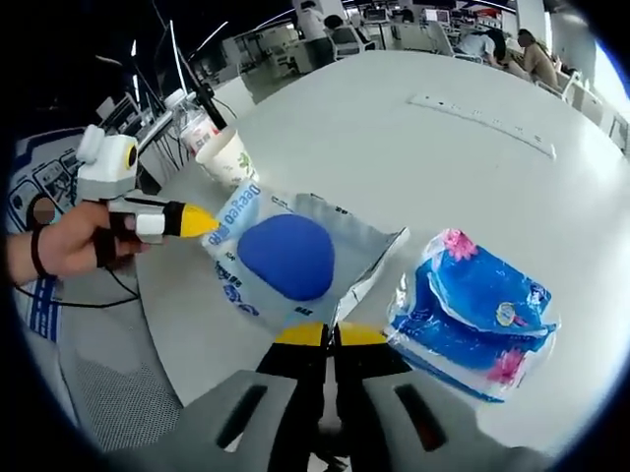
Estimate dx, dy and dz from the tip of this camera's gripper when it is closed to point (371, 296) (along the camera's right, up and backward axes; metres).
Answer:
(0.026, 0.002, -0.029)

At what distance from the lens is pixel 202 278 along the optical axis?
8.40 inches

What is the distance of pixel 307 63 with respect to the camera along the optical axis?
116.40 inches

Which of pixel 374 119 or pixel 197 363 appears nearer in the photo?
pixel 197 363

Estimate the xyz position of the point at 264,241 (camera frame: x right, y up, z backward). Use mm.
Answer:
(-60, -12, -201)

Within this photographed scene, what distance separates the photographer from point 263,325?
0.539 ft

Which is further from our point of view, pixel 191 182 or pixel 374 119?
pixel 191 182

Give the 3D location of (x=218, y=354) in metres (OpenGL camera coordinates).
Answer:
(-0.104, -0.122, -0.157)

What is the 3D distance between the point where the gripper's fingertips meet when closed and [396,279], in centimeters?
5.7

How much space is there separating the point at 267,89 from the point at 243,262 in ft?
13.940

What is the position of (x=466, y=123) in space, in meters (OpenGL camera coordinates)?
(0.224, 0.168, -0.241)

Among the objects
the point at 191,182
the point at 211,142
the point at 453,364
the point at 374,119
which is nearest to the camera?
the point at 453,364

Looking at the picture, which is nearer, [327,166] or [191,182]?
[327,166]

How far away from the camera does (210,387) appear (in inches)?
5.38

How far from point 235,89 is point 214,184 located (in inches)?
73.29

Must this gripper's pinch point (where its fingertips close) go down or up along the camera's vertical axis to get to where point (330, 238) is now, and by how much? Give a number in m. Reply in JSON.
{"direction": "up", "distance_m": 0.047}

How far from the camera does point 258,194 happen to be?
24.0cm

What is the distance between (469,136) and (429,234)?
188 mm

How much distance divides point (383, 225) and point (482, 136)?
0.740ft

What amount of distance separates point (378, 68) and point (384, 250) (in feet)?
2.004

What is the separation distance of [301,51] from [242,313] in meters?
4.258

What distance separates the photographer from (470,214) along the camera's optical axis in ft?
0.544

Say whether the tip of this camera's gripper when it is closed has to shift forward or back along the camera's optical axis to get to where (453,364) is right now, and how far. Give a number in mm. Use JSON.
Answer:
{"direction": "back", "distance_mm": 23}

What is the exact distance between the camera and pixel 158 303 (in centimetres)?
21.3

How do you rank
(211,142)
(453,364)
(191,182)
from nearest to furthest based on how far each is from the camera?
1. (453,364)
2. (211,142)
3. (191,182)

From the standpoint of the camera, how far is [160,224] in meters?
0.156

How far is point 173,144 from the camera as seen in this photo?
4.307 ft
